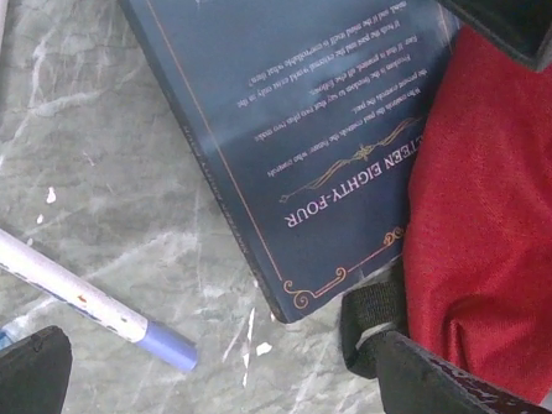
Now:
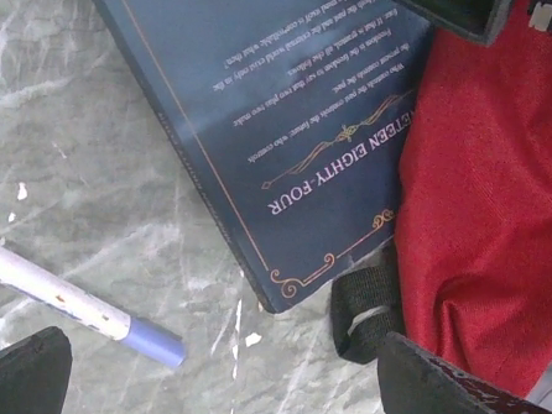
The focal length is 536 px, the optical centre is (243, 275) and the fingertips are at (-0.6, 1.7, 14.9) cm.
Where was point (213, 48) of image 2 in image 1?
[239, 67]
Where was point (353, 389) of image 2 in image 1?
[359, 403]
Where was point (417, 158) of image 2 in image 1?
[428, 177]
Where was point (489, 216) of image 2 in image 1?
[498, 237]
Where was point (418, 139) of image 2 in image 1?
[430, 159]
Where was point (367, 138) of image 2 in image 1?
[382, 157]
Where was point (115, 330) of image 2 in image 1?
[132, 332]
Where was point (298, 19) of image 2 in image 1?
[323, 41]
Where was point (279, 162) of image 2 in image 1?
[297, 177]
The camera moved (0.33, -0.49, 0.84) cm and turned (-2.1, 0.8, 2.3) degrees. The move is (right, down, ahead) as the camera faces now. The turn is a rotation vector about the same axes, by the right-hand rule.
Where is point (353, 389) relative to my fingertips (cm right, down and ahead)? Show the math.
Same point in image 1: (359, 403)
Lens distortion: small
With the camera's turn undone = (359, 403) rotated by (2.1, -0.8, -2.3) degrees = (355, 378)
Parallax in y = 378 - 389 = -11 px
Pixels from centre = 378 - 275 = 103 px
Depth = (focal length * move down - pixels from centre * move ahead) / parallax = (536 * (-0.49) - 103 * 0.84) / (-11) = (-262.64 - 86.52) / (-11) = -349.16 / (-11) = 31.7 cm
Right of the camera = (x - centre x) * depth / focal length = (353 - 243) * 31.7 / 536 = 6.5 cm
Down from the camera = (y - centre y) * depth / focal length = (389 - 275) * 31.7 / 536 = 6.7 cm
From the fingertips = (right, down, depth) - fingertips = (6.5, 6.7, 31.7) - (-0.6, 1.7, 14.9) = (7.1, 5.0, 16.8) cm
Between the fingers? no
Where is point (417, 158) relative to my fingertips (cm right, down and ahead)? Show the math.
Same point in image 1: (428, 177)
Lens distortion: small
With the camera's turn undone = (428, 177) rotated by (2.1, -0.8, -2.3) degrees = (417, 150)
Parallax in y = 150 - 158 = -8 px, too small to triangulate
Depth by eye ≈ 24.3 cm
Right of the camera = (x - centre x) * depth / focal length = (417 - 243) * 24.3 / 536 = 7.9 cm
Down from the camera = (y - centre y) * depth / focal length = (158 - 275) * 24.3 / 536 = -5.3 cm
From the fingertips = (right, down, depth) - fingertips = (7.9, -5.3, 24.3) - (-0.6, 1.7, 14.9) = (8.5, -7.0, 9.4) cm
Between the fingers? no
